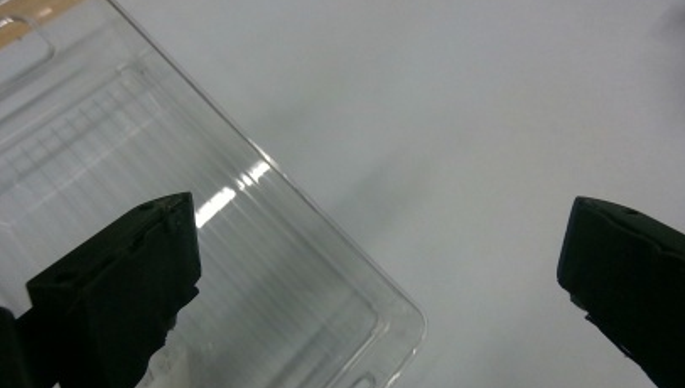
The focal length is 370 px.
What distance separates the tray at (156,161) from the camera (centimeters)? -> The depth is 24.0 centimeters.
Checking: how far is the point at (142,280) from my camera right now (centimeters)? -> I'd say 6.8 centimeters.
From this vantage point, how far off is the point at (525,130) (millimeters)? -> Maybe 273 millimeters.
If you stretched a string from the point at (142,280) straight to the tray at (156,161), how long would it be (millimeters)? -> I get 195 millimeters.
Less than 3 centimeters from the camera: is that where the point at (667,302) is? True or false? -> false
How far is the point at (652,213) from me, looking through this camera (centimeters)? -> It's about 26.3 centimeters away.
